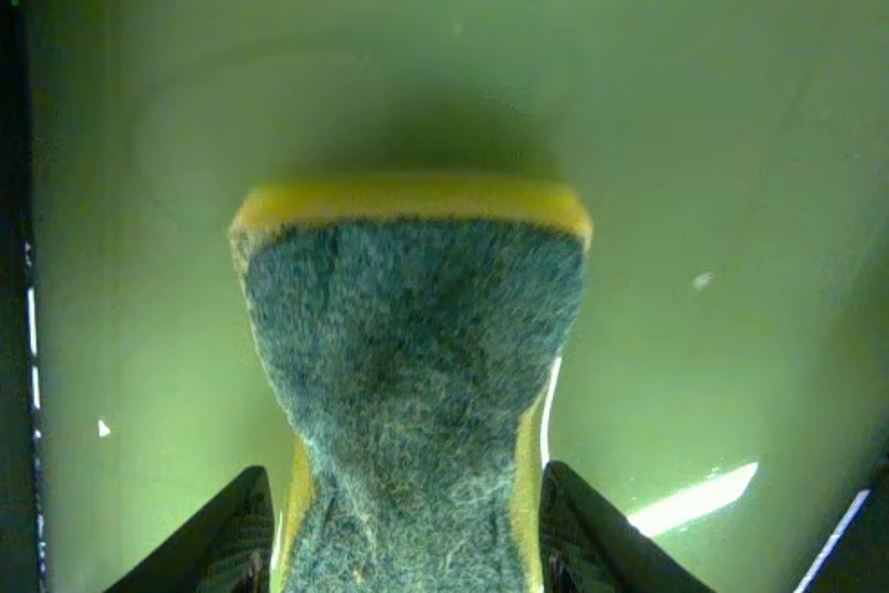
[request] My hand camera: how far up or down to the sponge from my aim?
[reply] 3.8 cm up
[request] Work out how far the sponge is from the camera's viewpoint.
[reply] about 8.4 cm
